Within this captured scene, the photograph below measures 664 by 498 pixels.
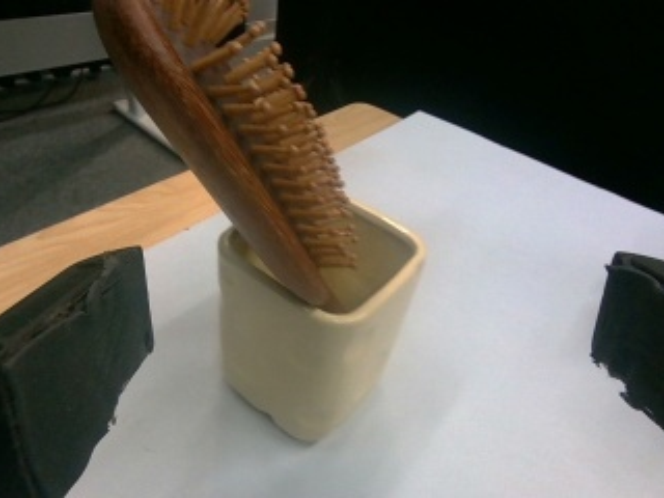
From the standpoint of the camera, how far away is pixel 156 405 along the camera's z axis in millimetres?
256

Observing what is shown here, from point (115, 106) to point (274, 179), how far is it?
6.211 feet

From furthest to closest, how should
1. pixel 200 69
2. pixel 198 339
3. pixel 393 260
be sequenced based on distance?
pixel 198 339 > pixel 393 260 > pixel 200 69

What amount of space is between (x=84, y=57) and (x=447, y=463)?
1.706m

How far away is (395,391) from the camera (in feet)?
0.942

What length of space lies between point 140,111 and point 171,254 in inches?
60.20

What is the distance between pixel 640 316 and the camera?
7.7 centimetres

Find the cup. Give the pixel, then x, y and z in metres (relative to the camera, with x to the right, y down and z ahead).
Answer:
(320, 330), at (-0.005, 0.033, 0.184)

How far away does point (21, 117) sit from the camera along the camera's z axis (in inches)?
64.91

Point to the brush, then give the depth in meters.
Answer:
(227,129), 0.119 meters

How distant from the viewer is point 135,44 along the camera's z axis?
0.334ft

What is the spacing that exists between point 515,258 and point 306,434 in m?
0.263

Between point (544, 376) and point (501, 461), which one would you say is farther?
point (544, 376)

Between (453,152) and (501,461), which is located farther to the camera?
(453,152)

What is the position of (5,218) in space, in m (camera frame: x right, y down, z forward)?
(-0.919, -0.085, 1.252)

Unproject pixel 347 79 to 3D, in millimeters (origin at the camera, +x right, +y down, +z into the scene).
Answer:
(50, -547, 1457)

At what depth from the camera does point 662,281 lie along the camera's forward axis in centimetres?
7.4

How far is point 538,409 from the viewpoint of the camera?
0.291 metres

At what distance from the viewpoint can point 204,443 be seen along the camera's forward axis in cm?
24.4
